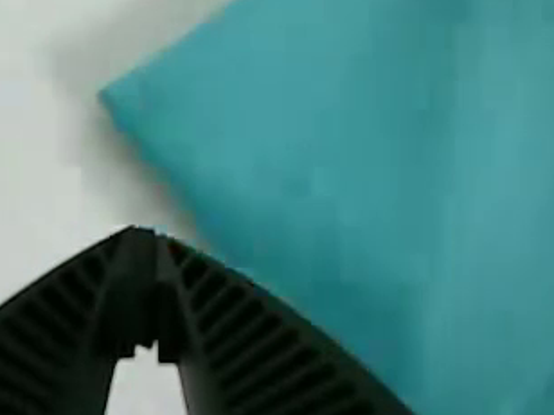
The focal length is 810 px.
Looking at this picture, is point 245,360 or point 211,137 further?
point 211,137

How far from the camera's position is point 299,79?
0.194 m

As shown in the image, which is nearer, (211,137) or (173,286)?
(173,286)

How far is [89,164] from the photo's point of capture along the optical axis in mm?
196

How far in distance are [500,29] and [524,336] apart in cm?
7.7

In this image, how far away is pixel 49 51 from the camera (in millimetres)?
189

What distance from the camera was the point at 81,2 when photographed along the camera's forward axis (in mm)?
187

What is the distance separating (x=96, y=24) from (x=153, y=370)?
0.090 metres

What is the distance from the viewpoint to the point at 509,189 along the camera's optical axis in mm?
206

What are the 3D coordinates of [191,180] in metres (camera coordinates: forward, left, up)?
(0.196, 0.021, 0.006)

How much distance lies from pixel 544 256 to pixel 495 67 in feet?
0.161

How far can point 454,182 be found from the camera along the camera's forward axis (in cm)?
20.4

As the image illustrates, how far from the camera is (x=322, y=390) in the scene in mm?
97

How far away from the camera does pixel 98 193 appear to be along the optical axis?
198mm

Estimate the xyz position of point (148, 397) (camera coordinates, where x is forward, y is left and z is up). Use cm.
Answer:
(21.3, 3.3, -4.9)

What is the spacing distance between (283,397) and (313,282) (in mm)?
110

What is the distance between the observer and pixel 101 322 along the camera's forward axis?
4.21 inches

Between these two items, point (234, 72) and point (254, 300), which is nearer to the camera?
point (254, 300)

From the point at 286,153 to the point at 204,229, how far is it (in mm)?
28

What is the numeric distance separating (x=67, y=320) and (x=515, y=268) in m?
0.136

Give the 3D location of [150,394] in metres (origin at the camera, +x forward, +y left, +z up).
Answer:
(0.213, 0.033, -0.048)
